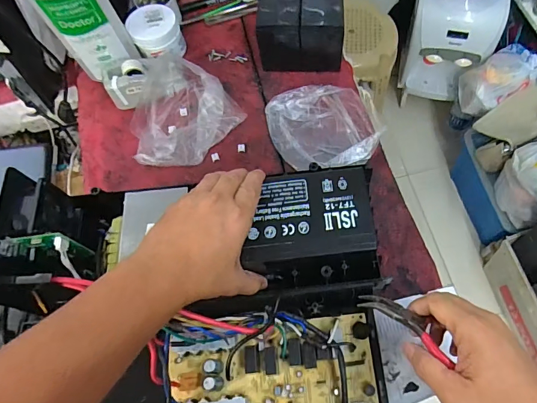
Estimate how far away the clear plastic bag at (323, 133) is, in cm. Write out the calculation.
Edge pixels: (267, 128), (383, 128)
Real span ≈ 17.3 cm
Apparent span = 383 − 267 = 116 px
Focal length ≈ 390 px
Distance from the camera = focal length × real span ÷ apparent span = 390 × 17.3 ÷ 116 = 58.2 cm
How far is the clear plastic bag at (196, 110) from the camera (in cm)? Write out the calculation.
Edge pixels: (132, 117), (246, 117)
Real span ≈ 16.9 cm
Apparent span = 246 − 132 = 114 px
Distance from the camera = focal length × real span ÷ apparent span = 390 × 16.9 ÷ 114 = 57.8 cm
